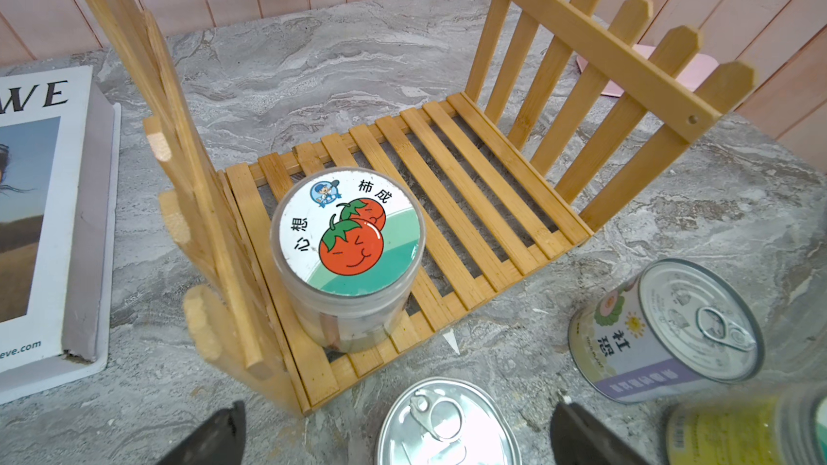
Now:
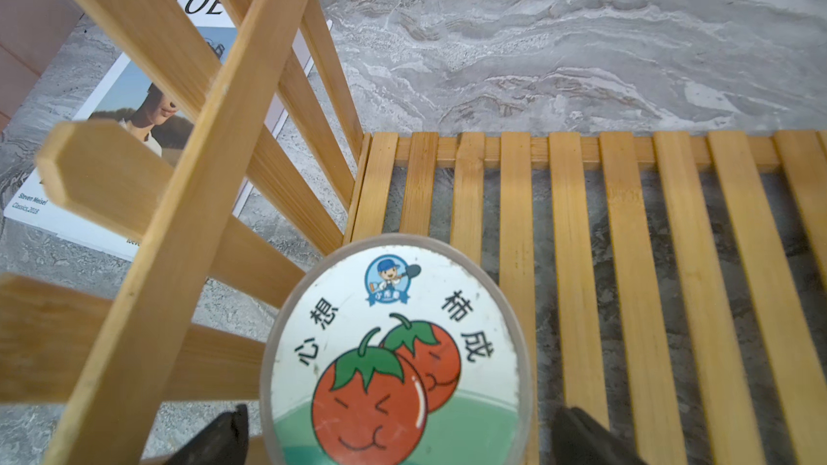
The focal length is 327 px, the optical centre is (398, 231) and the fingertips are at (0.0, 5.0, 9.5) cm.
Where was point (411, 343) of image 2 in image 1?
[355, 211]
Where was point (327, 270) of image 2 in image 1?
[286, 206]
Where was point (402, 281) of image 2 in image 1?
[332, 189]
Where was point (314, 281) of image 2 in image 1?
[282, 213]
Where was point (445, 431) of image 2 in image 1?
[390, 232]
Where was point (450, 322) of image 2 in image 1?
[367, 193]
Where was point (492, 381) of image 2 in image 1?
[398, 204]
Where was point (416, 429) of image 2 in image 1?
[379, 239]
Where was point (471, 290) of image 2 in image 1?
[367, 177]
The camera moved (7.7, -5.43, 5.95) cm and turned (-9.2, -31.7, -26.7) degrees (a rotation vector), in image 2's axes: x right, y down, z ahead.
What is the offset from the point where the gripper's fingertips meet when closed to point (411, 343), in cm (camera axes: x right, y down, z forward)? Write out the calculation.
Same point in image 1: (355, 211)
Lens distortion: small
With the camera's turn undone = (355, 211) rotated by (9.2, 31.7, 26.7) degrees = (569, 180)
Disparity in y = 180 - 343 = -163 px
Pixels from centre = 180 - 231 = -51 px
Depth = (focal length * move down - pixels from centre * move ahead) / disparity = (327 * (-5.43) - (-51) * 5.95) / (-163) = (-1775.61 - (-303.45)) / (-163) = -1472.16 / (-163) = 9.0 cm
Right of the camera ~ 0.4 cm
Down from the camera ~ 2.9 cm
Offset = (right, down, depth) - fingertips = (0.4, 2.9, 9.0) - (0.0, 5.0, 9.5) = (0.4, -2.1, -0.5) cm
Between the fingers? no
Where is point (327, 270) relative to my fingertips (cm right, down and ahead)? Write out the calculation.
Same point in image 1: (286, 206)
Lens distortion: small
With the camera's turn undone = (286, 206) rotated by (9.2, 31.7, 26.7) degrees = (502, 147)
Disparity in x = 502 - 327 = 175 px
Pixels from centre = 502 - 398 = 104 px
Depth = (focal length * move right - pixels from centre * move ahead) / disparity = (327 * 7.7 - 104 * 5.95) / 175 = (2517.9 - 618.8) / 175 = 1899.1 / 175 = 10.9 cm
Right of the camera = (x - centre x) * depth / focal length = (327 - 398) * 10.9 / 327 = -2.4 cm
Down from the camera = (y - centre y) * depth / focal length = (270 - 231) * 10.9 / 327 = 1.3 cm
Offset = (right, down, depth) - fingertips = (-2.4, 1.3, 10.9) - (0.0, 5.0, 9.5) = (-2.4, -3.7, 1.4) cm
Between the fingers? no
